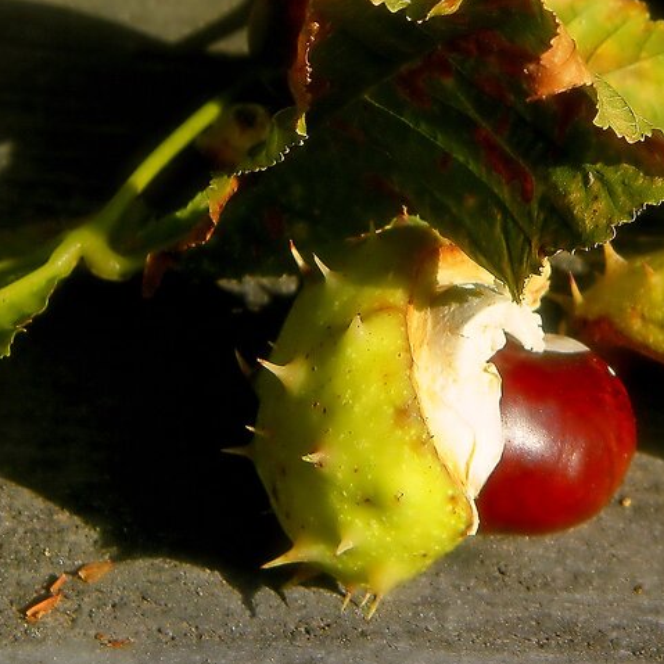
- estimated depth of the green leaf at (458, 126): 9.6 inches.
